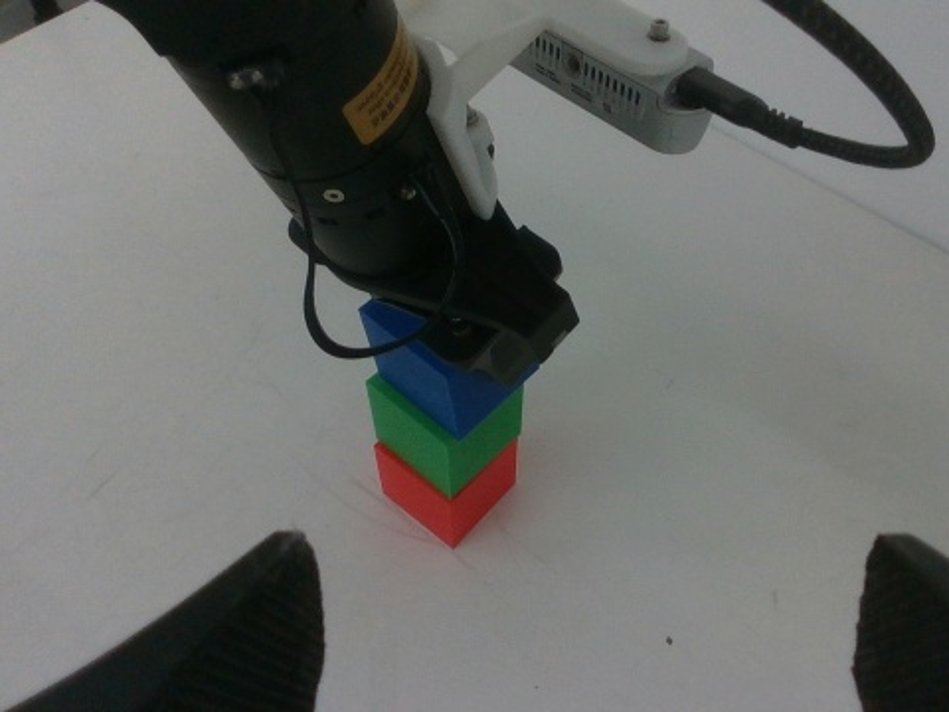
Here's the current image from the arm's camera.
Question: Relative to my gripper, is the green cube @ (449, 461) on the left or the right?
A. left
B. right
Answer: A

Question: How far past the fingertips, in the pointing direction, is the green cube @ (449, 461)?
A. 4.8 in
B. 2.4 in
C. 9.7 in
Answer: C

